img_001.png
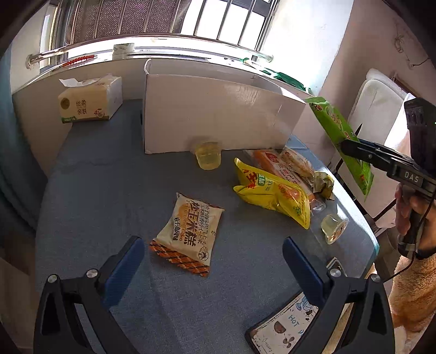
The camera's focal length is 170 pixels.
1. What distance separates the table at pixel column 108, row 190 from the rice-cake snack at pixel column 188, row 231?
About 11.3 centimetres
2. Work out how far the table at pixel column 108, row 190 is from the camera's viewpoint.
About 17.5 centimetres
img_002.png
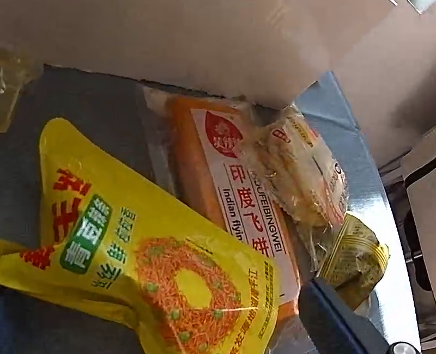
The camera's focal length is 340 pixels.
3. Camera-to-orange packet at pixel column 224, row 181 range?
About 16.6 centimetres
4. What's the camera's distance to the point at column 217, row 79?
About 19.6 centimetres
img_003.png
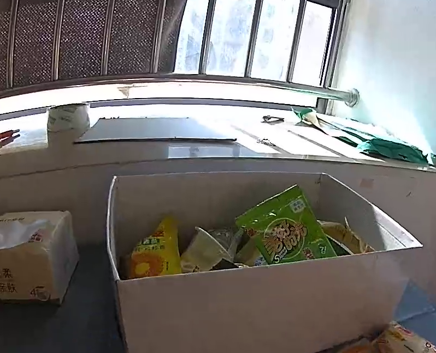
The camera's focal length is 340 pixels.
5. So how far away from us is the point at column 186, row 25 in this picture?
About 83.9 centimetres
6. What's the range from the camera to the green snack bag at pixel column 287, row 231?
About 33.5 centimetres
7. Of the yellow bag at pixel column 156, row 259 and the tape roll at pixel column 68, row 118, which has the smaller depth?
The yellow bag
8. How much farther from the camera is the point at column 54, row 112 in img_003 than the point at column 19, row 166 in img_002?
51.9 centimetres
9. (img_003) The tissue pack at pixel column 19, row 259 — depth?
About 30.8 centimetres
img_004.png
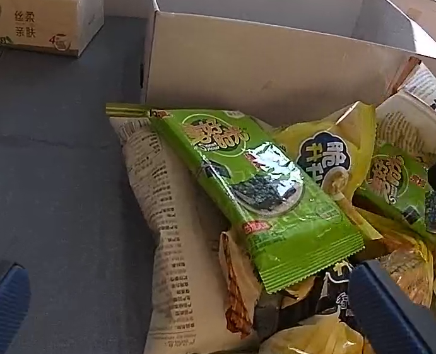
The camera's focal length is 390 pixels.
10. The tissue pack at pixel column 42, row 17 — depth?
About 36.3 centimetres
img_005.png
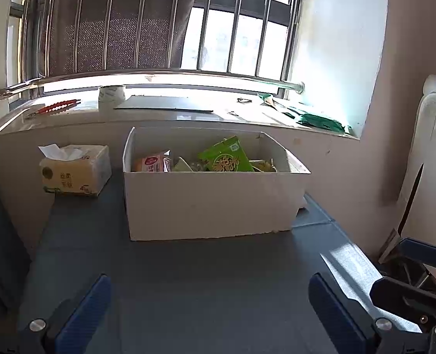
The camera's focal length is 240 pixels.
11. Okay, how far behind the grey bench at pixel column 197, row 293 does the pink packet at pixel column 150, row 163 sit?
About 15.4 centimetres
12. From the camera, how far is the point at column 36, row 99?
About 79.0 centimetres
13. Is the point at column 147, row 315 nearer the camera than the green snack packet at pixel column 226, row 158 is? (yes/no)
Yes
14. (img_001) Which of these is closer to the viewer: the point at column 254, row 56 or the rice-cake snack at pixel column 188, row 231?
The rice-cake snack at pixel column 188, row 231
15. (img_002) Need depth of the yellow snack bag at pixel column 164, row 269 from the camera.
About 10.7 centimetres
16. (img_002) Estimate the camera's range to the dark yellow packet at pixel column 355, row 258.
About 17.7 centimetres
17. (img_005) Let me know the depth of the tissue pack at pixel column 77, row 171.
About 40.0 centimetres
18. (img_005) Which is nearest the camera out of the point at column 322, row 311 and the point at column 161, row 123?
The point at column 322, row 311
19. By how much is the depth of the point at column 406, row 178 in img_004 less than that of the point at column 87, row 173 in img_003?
14.9 centimetres
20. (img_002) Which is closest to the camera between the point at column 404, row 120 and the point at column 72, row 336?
The point at column 72, row 336
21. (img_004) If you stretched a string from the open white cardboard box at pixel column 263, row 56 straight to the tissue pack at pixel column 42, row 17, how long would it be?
About 24.9 centimetres
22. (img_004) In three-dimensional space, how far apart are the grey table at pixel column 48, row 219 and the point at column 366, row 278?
About 22.2 centimetres
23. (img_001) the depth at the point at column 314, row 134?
About 79.4 centimetres
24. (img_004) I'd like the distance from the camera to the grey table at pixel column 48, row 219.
About 25.5 centimetres
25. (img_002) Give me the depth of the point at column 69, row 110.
About 14.9 centimetres
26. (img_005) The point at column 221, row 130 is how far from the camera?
About 51.3 centimetres
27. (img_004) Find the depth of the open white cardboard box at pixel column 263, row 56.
About 28.7 centimetres
